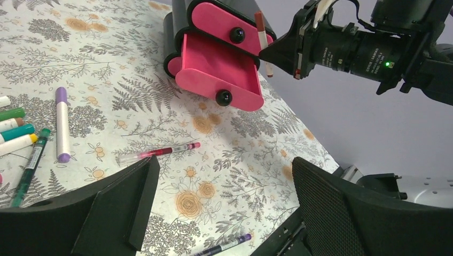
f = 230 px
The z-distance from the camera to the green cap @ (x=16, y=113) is twenty-eight centimetres.
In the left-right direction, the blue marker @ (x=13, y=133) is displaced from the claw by twenty-four centimetres left.
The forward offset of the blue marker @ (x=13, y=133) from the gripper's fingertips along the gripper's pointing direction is eight centimetres.
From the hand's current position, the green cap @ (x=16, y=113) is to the left.
